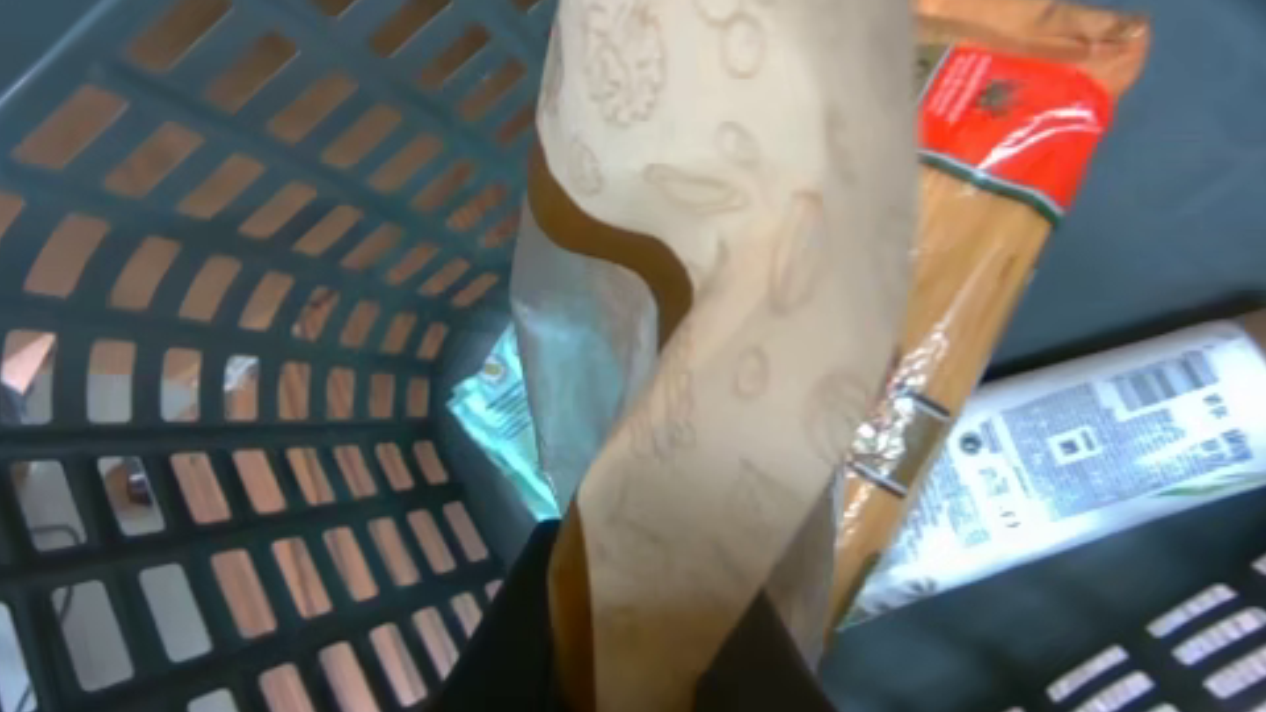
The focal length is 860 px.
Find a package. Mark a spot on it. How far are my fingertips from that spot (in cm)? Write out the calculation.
Where the fingertips would meet: at (606, 564), depth ≈ 9.5 cm
Package: at (1119, 439), depth ≈ 26.5 cm
Forward = object depth − fingertip depth = 26.5 − 9.5 = 17.0 cm
Right of the fingertips ≈ 15.8 cm
Down from the fingertips ≈ 2.2 cm
Distance = √(forward² + right² + down²) = √(17.0² + 15.8² + 2.2²) = 23.3 cm
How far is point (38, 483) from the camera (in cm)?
21.1
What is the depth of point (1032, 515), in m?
0.273
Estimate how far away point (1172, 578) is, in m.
0.278
